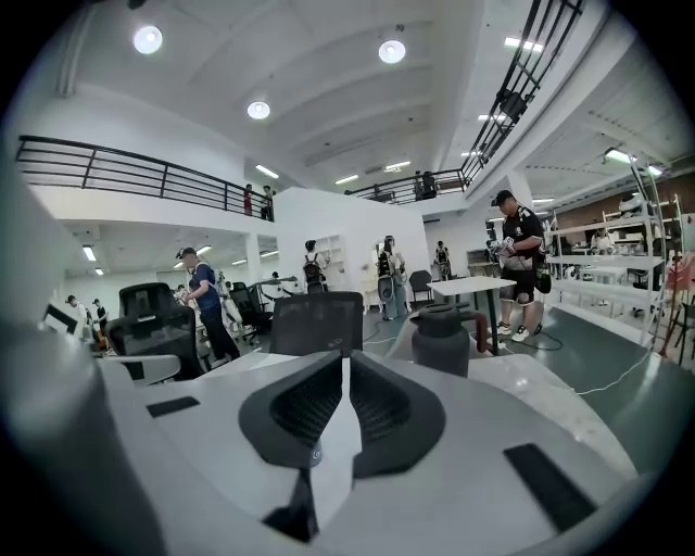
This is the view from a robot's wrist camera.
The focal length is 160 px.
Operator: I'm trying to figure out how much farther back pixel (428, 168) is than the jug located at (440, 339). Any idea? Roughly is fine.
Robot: 5.8 m
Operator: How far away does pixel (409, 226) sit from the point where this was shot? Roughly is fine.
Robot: 3.3 m
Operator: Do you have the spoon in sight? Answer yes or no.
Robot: no
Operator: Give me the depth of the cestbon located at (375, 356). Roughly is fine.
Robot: not in frame
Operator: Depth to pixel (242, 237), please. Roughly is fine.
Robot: 4.1 m
